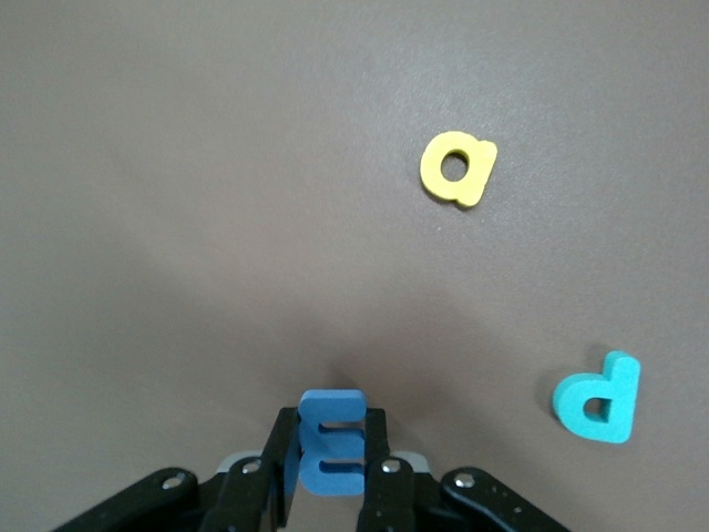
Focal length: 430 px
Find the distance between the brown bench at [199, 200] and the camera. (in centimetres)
17.4 centimeters
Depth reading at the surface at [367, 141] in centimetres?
16.3 centimeters
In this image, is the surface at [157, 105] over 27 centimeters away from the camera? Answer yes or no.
No
